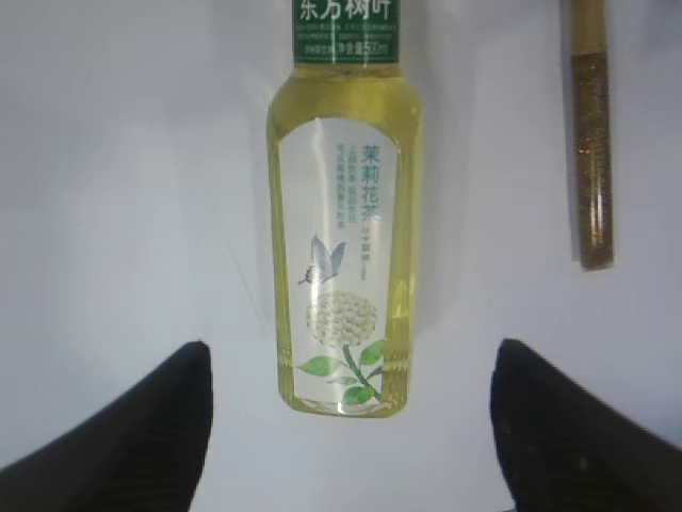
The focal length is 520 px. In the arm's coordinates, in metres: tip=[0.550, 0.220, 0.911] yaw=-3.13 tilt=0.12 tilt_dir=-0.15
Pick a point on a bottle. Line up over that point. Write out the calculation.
Bottle: pixel (344, 117)
Going straight down, the gripper lands at: (374, 248)
Offset right in the picture ≈ -0.012 m
Offset up in the picture ≈ 0.048 m
Picture right, in the arm's axes = (cos(yaw), sin(yaw)) = (cos(-3.13), sin(-3.13)) = (-1.000, -0.012)
Picture up, in the arm's axes = (-sin(yaw), cos(yaw)) = (0.012, -1.000)
Move = offset right · picture right + offset up · picture up = -0.012 · (-1.000, -0.012) + 0.048 · (0.012, -1.000) = (0.013, -0.048) m
Goal = tip + move = (0.550, 0.220) + (0.013, -0.048) = (0.563, 0.172) m
Length of the move = √(0.013² + (-0.048)²) = 0.050 m
Lined up already (within 0.02 m)? 0.050 ≥ 0.02, so no
